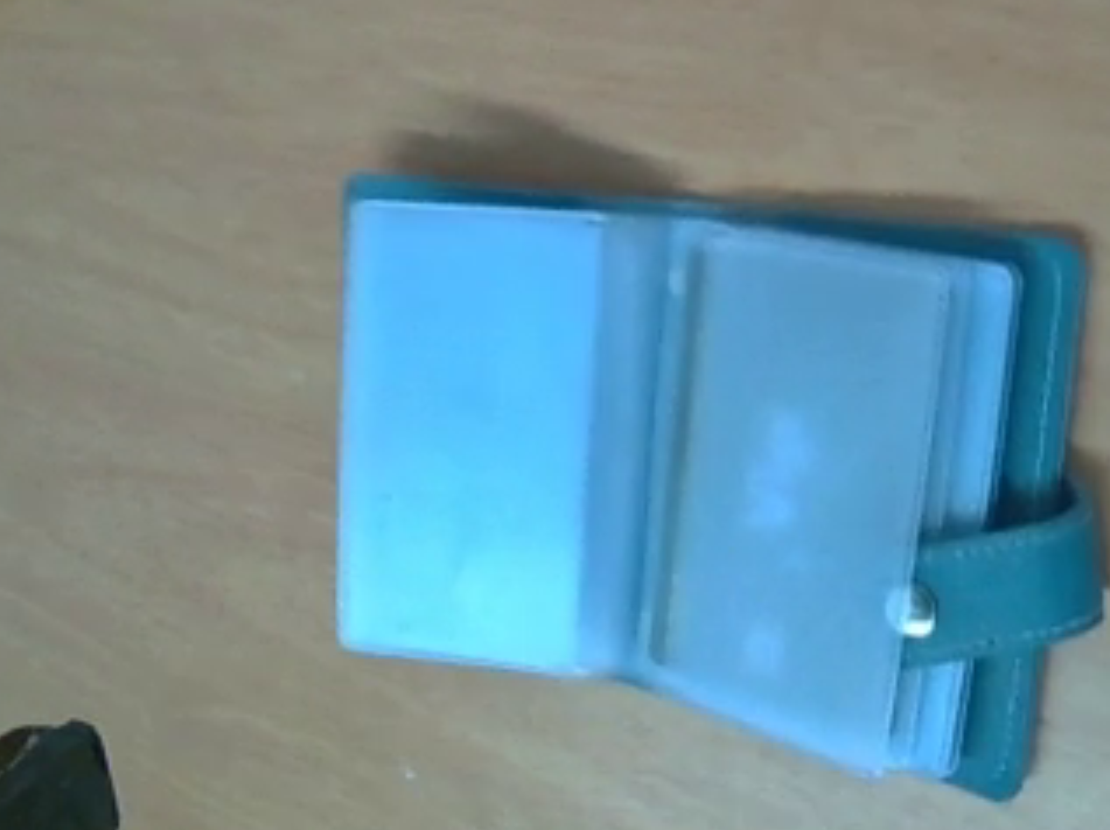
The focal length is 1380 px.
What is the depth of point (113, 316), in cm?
36.1
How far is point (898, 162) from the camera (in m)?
0.255
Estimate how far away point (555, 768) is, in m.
0.306
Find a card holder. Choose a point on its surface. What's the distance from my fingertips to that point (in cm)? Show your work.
Where the fingertips would meet: at (671, 800), depth ≈ 9.5 cm
Card holder: at (723, 460), depth ≈ 26.4 cm
Forward = object depth - fingertip depth = 26.4 - 9.5 = 16.9 cm
Right of the fingertips ≈ 1.1 cm
Down from the fingertips ≈ -0.5 cm
Total distance = √(forward² + right² + down²) = √(16.9² + 1.1² + (-0.5)²) = 16.9 cm
